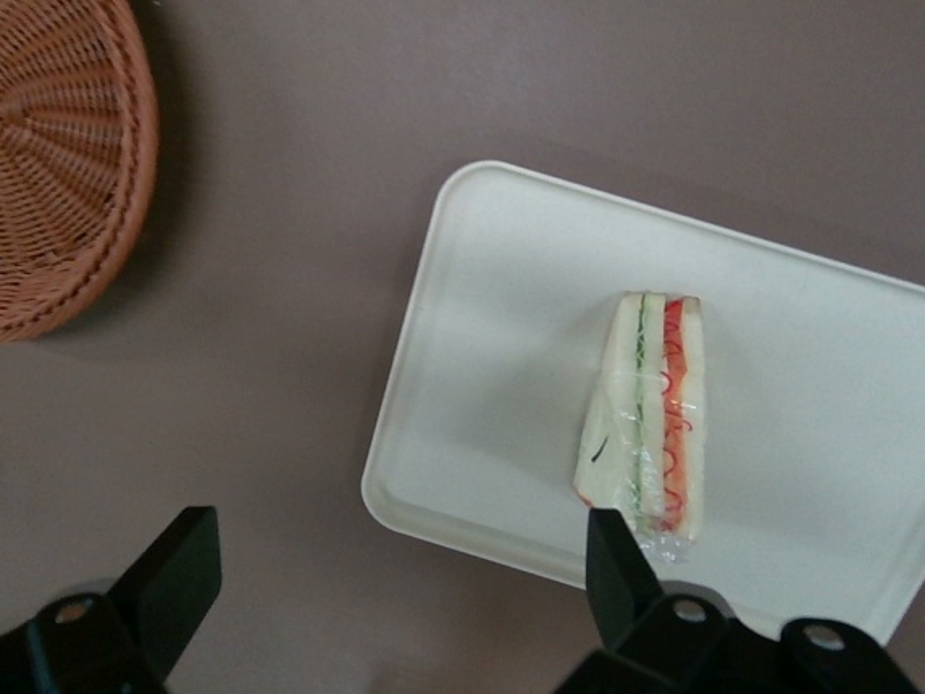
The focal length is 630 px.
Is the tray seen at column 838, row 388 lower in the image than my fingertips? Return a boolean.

false

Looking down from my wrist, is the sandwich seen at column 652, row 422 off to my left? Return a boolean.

false

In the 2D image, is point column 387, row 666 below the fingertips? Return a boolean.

true

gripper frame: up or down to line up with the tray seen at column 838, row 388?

down

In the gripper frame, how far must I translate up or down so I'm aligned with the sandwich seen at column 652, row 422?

down 3.6 centimeters

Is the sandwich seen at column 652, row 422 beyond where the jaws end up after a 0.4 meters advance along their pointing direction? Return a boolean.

false

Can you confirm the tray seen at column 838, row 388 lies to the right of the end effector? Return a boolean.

true

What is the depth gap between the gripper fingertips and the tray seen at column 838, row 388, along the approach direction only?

about 22.5 centimeters

